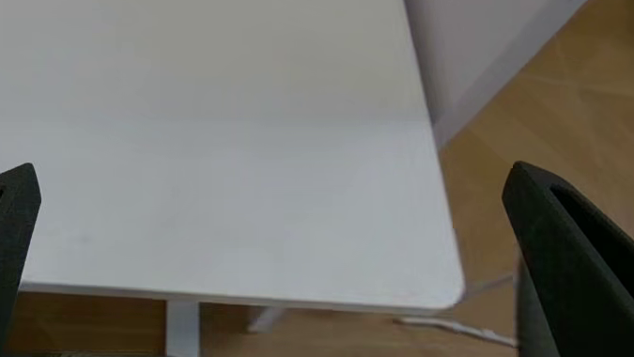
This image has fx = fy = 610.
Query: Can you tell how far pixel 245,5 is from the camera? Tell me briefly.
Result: The depth of pixel 245,5 is 603 mm.
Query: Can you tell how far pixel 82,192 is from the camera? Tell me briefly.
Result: The depth of pixel 82,192 is 434 mm.
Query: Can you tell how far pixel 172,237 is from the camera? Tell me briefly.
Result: The depth of pixel 172,237 is 443 mm.
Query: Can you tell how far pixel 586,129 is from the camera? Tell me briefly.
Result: The depth of pixel 586,129 is 1987 mm.
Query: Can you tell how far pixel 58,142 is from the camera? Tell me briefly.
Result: The depth of pixel 58,142 is 449 mm.
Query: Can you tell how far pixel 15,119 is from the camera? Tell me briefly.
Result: The depth of pixel 15,119 is 444 mm.
